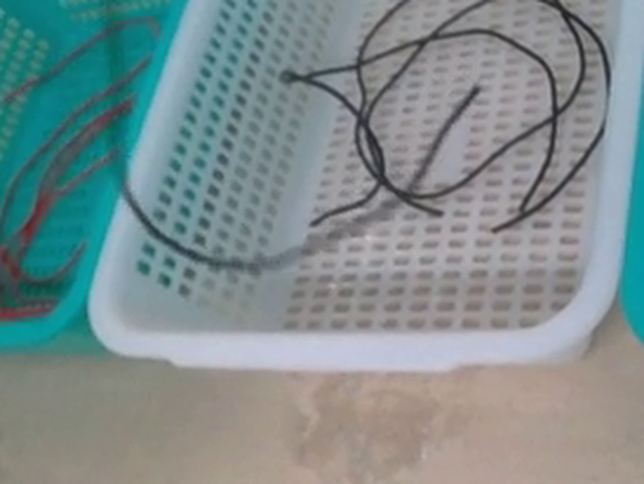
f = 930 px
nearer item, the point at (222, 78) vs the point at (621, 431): The point at (621, 431)
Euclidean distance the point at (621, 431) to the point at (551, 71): 21.5cm
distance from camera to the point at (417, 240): 51.9cm
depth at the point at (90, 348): 56.1cm
